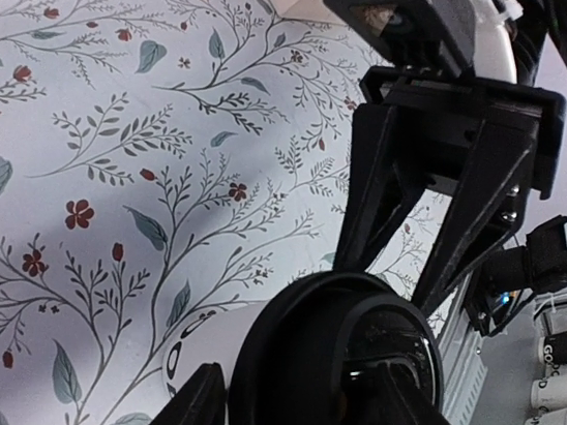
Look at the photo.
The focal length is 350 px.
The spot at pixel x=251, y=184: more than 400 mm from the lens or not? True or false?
false
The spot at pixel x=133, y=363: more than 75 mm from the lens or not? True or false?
true
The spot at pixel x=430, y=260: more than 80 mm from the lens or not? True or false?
true
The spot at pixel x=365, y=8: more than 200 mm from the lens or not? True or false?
false
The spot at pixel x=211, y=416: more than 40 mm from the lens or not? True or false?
true
